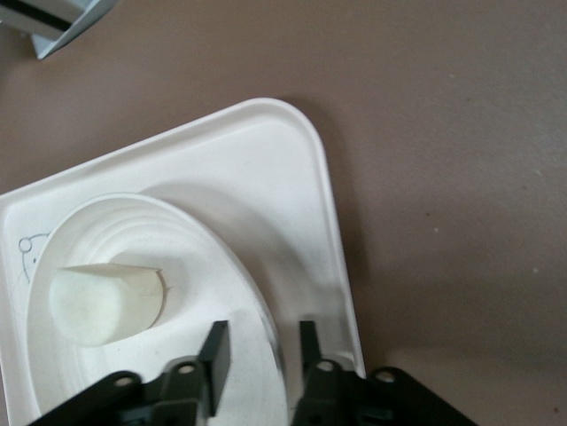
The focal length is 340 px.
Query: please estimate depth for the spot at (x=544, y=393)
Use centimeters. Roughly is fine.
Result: 13 cm from the camera.
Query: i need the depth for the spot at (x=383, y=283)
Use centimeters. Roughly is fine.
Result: Looks like 16 cm.
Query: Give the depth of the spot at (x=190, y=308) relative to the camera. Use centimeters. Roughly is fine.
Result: Estimated at 20 cm.
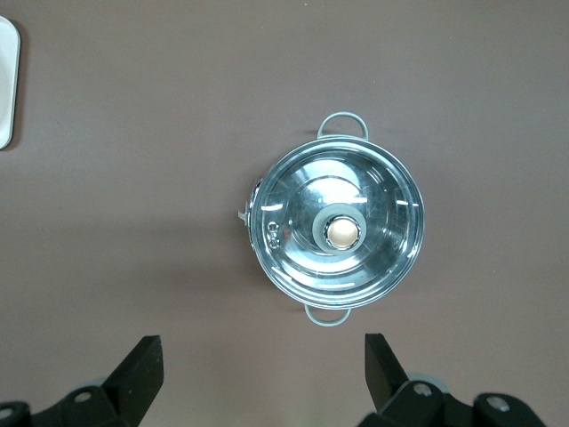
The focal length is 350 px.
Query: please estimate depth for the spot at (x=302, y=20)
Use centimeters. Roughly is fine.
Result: 56 cm from the camera.
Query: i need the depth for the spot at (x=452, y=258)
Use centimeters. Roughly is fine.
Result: Looks like 61 cm.
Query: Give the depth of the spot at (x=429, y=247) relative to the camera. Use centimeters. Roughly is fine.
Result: Estimated at 61 cm.
